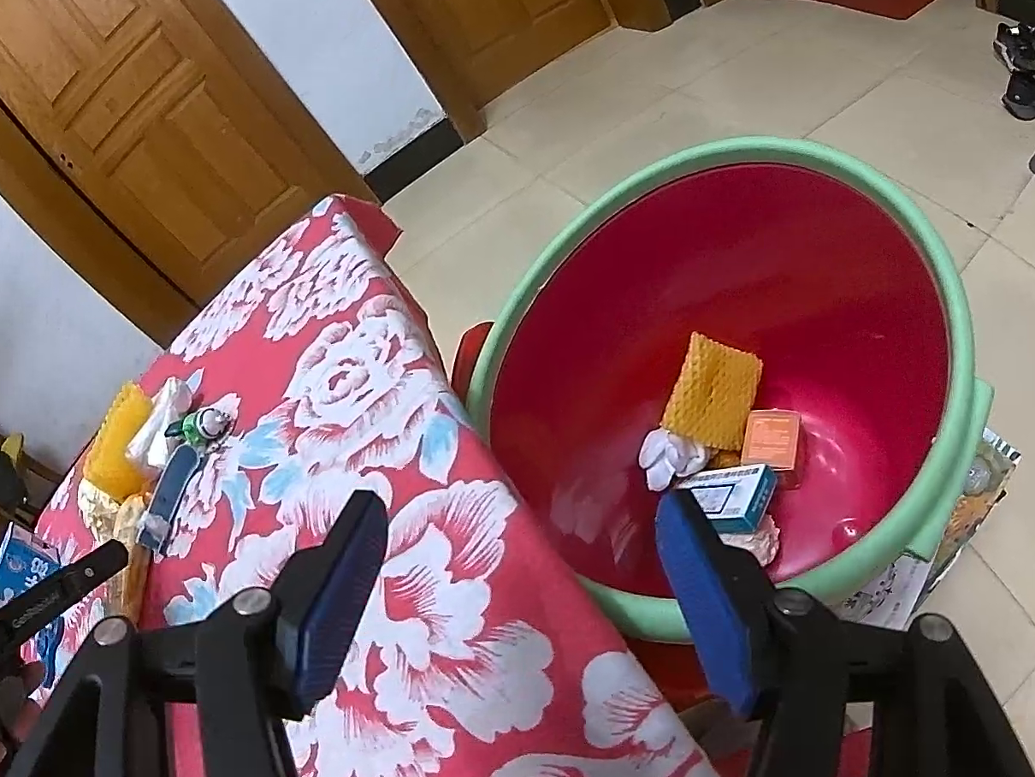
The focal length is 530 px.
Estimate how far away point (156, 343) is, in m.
1.627
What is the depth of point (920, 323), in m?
0.195
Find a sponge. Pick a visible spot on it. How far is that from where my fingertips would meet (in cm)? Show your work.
Where the fingertips would meet: at (523, 509), depth ≈ 12.9 cm
Sponge: at (719, 377), depth ≈ 37.7 cm
Ahead = object depth − fingertip depth = 37.7 − 12.9 = 24.8 cm
Right of the fingertips ≈ 15.0 cm
Down from the fingertips ≈ -2.7 cm
Straight-line distance = √(ahead² + right² + down²) = √(24.8² + 15.0² + (-2.7)²) = 29.1 cm
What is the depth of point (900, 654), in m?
0.060
